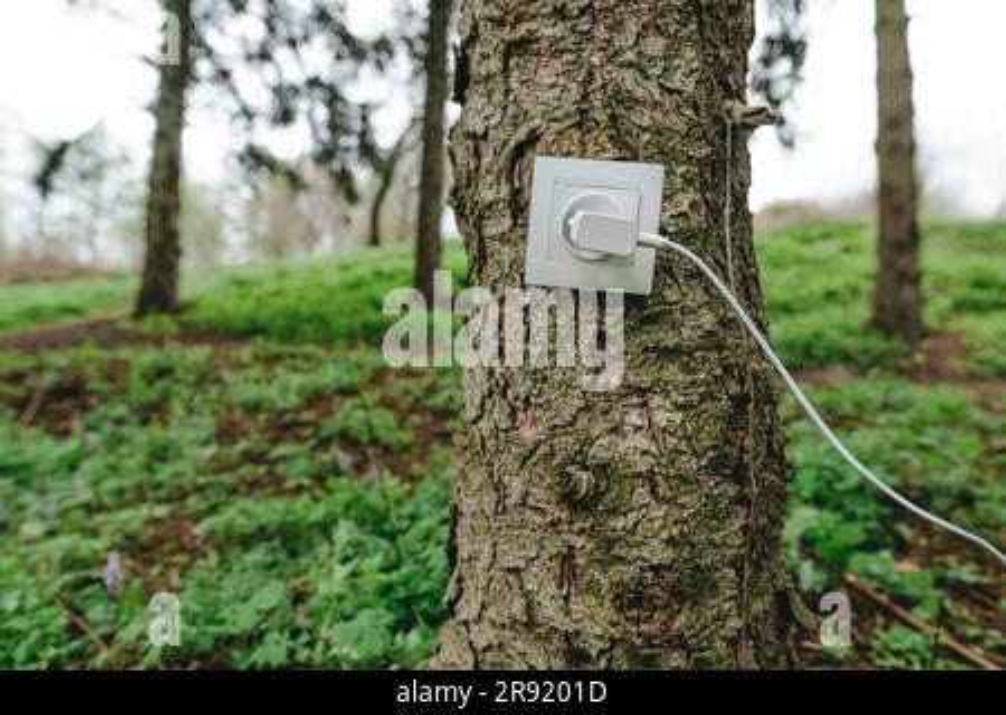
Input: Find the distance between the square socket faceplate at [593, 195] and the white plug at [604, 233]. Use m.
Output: 0.033 metres
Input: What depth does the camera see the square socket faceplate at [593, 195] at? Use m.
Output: 0.474 metres
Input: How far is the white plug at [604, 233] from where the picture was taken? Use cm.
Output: 45.7 centimetres
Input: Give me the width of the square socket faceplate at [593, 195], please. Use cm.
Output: 9.6 centimetres
